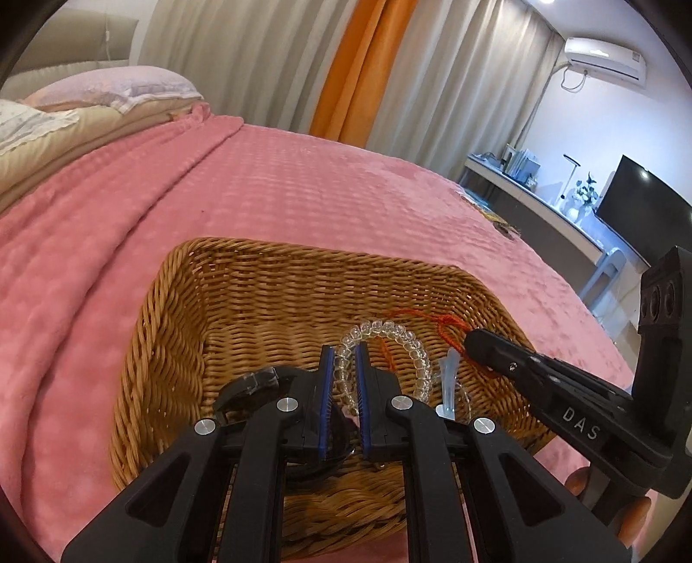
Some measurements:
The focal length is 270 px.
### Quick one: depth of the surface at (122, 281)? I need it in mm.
179 millimeters or so.

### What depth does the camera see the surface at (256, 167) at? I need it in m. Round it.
Estimated at 0.51 meters.

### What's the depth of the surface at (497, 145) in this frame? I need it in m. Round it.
Estimated at 1.82 meters.

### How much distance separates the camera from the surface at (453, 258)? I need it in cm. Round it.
Somewhere near 42 centimeters.

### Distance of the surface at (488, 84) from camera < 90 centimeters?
Nope.

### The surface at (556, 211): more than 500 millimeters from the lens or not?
Yep.

